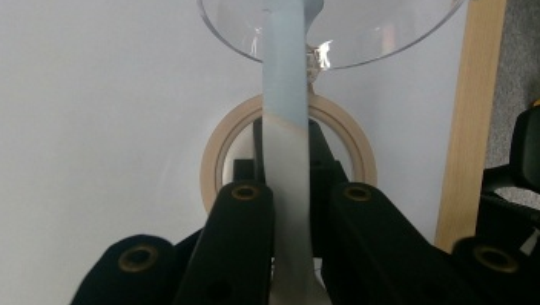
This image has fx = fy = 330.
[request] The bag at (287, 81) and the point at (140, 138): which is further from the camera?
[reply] the point at (140, 138)
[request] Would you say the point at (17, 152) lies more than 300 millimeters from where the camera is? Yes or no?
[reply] no
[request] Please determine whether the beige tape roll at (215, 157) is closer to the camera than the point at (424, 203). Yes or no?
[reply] yes
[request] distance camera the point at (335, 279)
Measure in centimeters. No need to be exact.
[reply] 8 centimeters
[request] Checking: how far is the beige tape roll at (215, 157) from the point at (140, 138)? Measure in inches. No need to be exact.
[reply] 4 inches
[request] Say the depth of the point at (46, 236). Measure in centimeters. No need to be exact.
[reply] 22 centimeters
